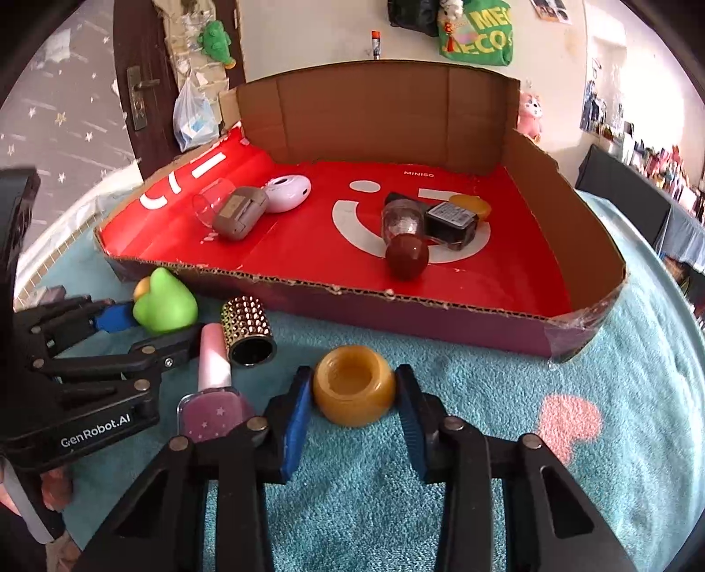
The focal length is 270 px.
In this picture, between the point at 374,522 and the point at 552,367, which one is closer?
the point at 374,522

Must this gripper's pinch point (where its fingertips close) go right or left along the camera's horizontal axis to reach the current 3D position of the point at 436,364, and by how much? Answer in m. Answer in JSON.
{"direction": "right", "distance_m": 0.040}

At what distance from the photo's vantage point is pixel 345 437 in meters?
0.106

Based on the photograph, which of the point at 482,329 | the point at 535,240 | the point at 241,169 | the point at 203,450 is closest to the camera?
the point at 203,450

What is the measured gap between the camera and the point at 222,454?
0.061 m

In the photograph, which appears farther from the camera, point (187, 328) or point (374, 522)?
point (187, 328)

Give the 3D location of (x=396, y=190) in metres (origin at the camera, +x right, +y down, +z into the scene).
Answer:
(0.044, -0.119, 0.258)

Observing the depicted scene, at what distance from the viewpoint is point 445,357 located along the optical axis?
12.9 centimetres

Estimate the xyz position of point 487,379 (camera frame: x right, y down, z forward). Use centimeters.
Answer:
(6.6, 3.7, 11.8)

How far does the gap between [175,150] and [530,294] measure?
3.837 feet

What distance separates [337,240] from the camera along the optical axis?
7.67 inches

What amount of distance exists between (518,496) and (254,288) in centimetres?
13.4

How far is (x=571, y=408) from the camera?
0.323 ft

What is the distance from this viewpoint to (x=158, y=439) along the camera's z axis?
100 millimetres

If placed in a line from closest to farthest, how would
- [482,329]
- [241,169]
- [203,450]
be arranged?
[203,450], [482,329], [241,169]

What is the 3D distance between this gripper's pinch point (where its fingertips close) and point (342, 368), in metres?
0.018

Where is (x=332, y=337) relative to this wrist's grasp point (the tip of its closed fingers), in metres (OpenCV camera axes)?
(-0.012, -0.020, 0.012)

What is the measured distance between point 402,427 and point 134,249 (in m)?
0.262

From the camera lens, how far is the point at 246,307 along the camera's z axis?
129 mm

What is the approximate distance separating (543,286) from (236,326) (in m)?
0.175

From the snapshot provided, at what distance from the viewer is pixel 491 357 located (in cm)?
12.6

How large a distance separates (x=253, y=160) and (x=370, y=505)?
38.3 centimetres

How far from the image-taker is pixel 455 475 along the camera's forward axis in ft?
0.182

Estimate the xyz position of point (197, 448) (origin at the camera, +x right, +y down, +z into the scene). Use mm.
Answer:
(-50, 46, 68)

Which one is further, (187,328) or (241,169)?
(241,169)

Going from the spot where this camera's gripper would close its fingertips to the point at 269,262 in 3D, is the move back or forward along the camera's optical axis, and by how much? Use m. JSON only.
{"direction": "forward", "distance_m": 0.053}

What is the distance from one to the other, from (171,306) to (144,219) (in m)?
0.159
